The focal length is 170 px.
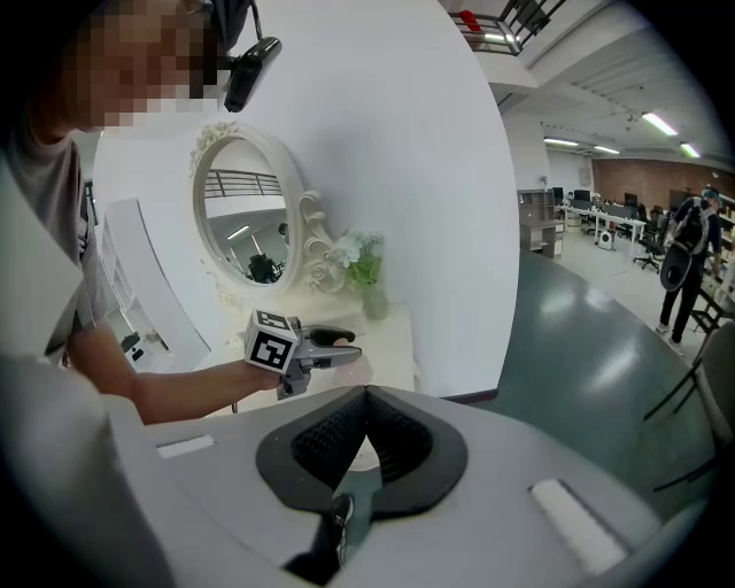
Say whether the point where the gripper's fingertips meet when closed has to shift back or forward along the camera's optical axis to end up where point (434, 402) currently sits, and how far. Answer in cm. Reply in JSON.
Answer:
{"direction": "back", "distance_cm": 1.9}

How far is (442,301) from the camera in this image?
1.898 feet

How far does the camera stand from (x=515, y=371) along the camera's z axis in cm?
103.4

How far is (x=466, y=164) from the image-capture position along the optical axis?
0.378m

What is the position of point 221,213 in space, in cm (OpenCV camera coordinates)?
(-58.4, -33.4, 52.6)

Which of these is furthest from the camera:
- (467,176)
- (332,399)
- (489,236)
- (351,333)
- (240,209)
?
(240,209)

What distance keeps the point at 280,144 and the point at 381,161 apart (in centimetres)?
31.0

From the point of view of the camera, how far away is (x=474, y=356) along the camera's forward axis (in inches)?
26.91

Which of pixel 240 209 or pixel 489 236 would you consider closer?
pixel 489 236

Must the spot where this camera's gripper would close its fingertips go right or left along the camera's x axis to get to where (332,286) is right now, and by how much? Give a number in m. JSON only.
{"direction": "left", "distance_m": 0.112}

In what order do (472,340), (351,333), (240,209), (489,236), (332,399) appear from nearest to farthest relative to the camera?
(332,399) → (351,333) → (489,236) → (240,209) → (472,340)

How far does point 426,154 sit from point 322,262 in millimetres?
441

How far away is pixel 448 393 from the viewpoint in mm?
821

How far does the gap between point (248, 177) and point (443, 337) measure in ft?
3.040

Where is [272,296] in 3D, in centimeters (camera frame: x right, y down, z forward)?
(-37.5, -0.1, 63.1)

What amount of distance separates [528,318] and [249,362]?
2.085m

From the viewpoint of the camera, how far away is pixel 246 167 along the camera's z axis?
17.00 inches

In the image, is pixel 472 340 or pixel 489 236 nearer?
pixel 489 236

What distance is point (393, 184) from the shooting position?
431 mm

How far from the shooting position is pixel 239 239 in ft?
1.890

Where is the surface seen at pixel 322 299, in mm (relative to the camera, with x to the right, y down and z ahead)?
(-162, 7, 594)

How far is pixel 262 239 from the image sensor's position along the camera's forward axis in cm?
56.4

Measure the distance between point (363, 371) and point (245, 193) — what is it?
0.690 m

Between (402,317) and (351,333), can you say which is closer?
(351,333)

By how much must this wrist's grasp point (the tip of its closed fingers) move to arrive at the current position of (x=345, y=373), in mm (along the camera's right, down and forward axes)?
(-45, 118, 259)

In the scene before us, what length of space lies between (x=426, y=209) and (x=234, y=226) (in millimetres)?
694

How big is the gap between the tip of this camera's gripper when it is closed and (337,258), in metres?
0.347
